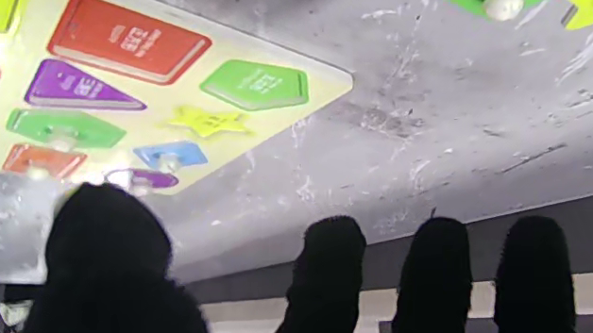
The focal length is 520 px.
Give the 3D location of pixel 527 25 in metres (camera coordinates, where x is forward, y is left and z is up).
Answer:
(0.208, -0.096, 0.058)

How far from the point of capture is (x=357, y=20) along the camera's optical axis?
0.671 ft

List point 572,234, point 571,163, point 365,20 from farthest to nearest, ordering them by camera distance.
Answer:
point 572,234
point 571,163
point 365,20

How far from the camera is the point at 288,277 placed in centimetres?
74.5

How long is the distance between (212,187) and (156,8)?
0.751 ft

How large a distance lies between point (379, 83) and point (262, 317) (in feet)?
1.95

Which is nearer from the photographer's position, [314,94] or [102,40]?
[102,40]

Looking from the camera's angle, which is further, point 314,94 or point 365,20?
point 314,94

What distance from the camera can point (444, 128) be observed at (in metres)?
0.32

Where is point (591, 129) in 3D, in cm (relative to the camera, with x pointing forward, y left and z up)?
(31.7, -19.1, 2.4)

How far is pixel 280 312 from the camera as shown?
745mm

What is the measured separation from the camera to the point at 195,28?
0.21 meters

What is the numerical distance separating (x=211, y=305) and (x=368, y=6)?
2.526 feet

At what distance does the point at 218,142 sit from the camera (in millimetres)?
319

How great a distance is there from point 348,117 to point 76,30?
0.14m

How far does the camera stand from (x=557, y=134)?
1.066ft

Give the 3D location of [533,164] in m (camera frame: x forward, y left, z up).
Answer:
(0.383, -0.184, 0.002)

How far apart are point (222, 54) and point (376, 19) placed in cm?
6.6

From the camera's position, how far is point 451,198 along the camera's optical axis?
46.8 centimetres

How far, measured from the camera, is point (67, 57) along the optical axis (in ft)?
0.74

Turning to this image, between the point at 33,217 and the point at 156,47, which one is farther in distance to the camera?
the point at 33,217

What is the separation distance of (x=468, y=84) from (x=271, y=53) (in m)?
0.10

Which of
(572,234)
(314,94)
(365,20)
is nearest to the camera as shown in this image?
(365,20)
